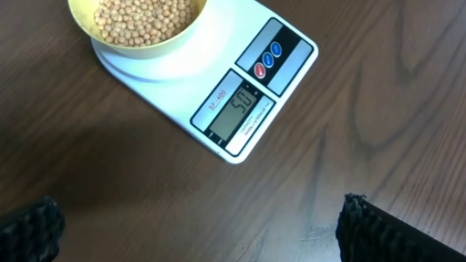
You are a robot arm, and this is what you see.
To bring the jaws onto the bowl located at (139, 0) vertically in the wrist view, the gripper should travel 44 mm up.
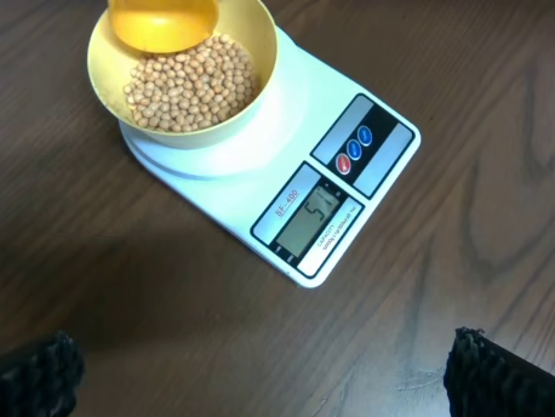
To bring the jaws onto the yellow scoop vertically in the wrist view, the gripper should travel 75 mm up.
